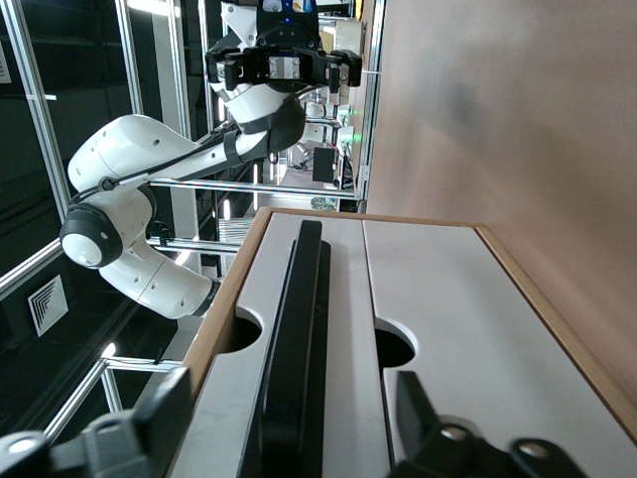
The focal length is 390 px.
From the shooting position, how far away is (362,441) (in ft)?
0.460

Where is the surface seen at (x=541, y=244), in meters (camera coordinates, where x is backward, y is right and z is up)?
(-0.258, 0.150, -0.004)

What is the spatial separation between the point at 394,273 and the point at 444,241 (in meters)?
0.077

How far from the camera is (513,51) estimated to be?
32.0 centimetres

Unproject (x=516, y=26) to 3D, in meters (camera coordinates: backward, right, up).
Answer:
(-0.319, 0.164, 0.176)

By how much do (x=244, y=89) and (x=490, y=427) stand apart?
16.69 inches

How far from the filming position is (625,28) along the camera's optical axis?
0.193 m

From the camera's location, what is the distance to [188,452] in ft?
0.438

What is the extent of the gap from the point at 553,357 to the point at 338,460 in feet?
0.396

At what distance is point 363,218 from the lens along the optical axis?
33.1cm

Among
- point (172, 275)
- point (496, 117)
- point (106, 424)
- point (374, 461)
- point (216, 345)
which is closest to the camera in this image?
point (106, 424)

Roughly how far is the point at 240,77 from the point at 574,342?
370 millimetres

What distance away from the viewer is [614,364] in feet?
0.596

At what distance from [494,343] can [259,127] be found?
1.292ft

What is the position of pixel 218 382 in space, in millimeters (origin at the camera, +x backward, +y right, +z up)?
(-162, -42, -60)

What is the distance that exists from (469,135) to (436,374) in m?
0.315

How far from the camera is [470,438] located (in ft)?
0.343

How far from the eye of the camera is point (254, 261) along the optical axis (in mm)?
255

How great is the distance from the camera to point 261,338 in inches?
7.33

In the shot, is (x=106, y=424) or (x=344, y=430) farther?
(x=344, y=430)

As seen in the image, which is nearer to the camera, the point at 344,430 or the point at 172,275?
the point at 344,430

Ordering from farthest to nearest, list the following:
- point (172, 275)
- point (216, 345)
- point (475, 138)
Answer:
1. point (172, 275)
2. point (475, 138)
3. point (216, 345)

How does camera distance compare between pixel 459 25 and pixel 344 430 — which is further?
pixel 459 25
